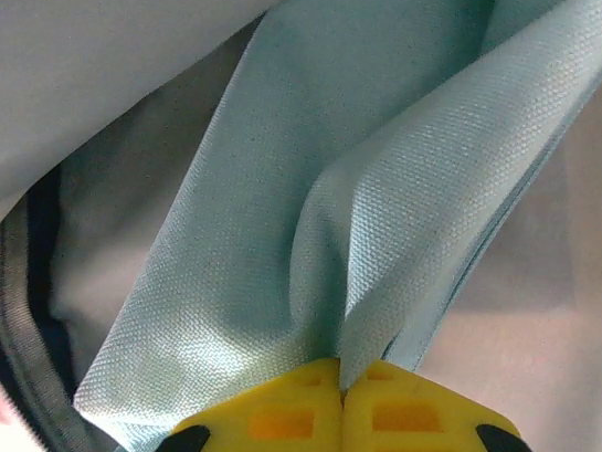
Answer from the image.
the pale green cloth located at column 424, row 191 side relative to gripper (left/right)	Right
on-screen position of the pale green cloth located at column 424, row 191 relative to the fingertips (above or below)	Above
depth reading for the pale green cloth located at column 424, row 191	3in
